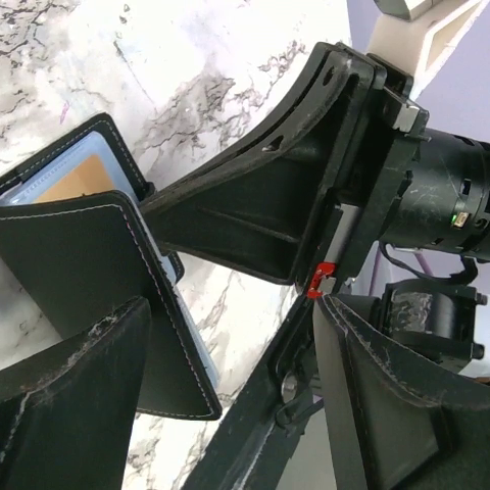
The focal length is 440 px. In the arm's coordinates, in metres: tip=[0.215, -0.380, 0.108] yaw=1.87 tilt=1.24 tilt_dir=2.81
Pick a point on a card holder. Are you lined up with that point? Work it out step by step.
Card holder: at (75, 249)
Going straight down, the gripper lands at: (53, 293)
Gap right in the picture: about -0.027 m (measured parallel to the ground, though from here the point appears right of the landing spot)
Gap up in the picture: about 0.020 m
Picture right, in the arm's axes = (cos(yaw), sin(yaw)) = (cos(1.87), sin(1.87)) = (-0.295, 0.956)
Picture up, in the arm's axes = (-sin(yaw), cos(yaw)) = (-0.956, -0.295)
Move = gap right * picture right + gap up * picture up = -0.027 * (-0.295, 0.956) + 0.020 * (-0.956, -0.295) = (-0.011, -0.032) m
Goal = tip + move = (0.215, -0.380) + (-0.011, -0.032) = (0.204, -0.412) m
Length of the move = sqrt((-0.011)^2 + (-0.032)^2) = 0.034 m
Lined up (within 0.02 m)? 0.034 >= 0.02, so no
